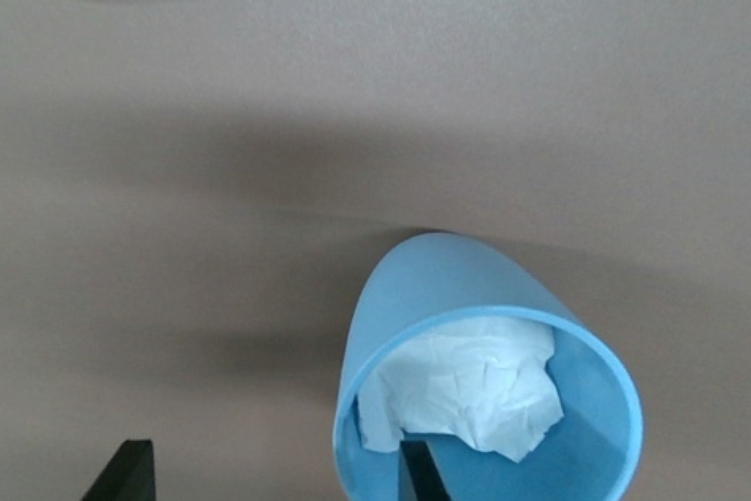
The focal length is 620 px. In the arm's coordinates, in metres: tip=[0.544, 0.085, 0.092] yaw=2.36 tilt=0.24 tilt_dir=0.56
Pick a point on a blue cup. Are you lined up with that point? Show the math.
Blue cup: pixel (484, 389)
Where the gripper would land: (302, 306)
Gap right in the picture ≈ 0.062 m
Gap up in the picture ≈ 0.005 m (as if seen from straight overhead; perspective puts the point's pixel below the landing spot)
Picture right, in the arm's axes = (cos(yaw), sin(yaw)) = (cos(2.36), sin(2.36)) = (-0.710, 0.704)
Picture up, in the arm's axes = (-sin(yaw), cos(yaw)) = (-0.704, -0.710)
Move = gap right * picture right + gap up * picture up = 0.062 * (-0.710, 0.704) + 0.005 * (-0.704, -0.710) = (-0.048, 0.040) m
Target = tip + move = (0.544, 0.085) + (-0.048, 0.040) = (0.496, 0.125) m
Length of the move = sqrt((-0.048)^2 + 0.040^2) = 0.062 m
Lined up (within 0.02 m)? 0.062 >= 0.02, so no
